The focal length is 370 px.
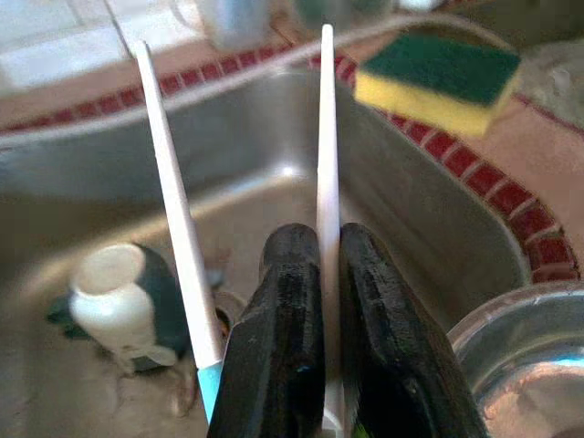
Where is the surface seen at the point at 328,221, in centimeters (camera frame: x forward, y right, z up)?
(9.5, 0.9, -0.1)

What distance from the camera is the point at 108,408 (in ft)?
1.036

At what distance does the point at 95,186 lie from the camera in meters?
0.355

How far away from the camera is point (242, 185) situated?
427 millimetres

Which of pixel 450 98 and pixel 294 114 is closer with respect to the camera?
pixel 450 98

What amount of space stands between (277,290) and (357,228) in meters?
0.031

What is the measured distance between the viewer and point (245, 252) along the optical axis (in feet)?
1.308

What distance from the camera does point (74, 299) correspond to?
280 millimetres

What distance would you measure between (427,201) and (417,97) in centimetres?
7.6

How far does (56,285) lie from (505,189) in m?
0.412

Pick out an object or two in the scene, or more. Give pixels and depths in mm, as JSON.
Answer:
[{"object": "small white-topped dark cup", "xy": [123, 306], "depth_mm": 272}]

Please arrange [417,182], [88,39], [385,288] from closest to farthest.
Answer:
[385,288]
[417,182]
[88,39]

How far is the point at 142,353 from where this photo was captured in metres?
0.303

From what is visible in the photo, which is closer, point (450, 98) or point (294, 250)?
point (294, 250)

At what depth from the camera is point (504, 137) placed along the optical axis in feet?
0.753

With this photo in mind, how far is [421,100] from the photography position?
0.248 meters

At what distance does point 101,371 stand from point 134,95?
0.257 metres

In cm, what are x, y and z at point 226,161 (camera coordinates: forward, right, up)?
(39.9, -7.2, 6.1)
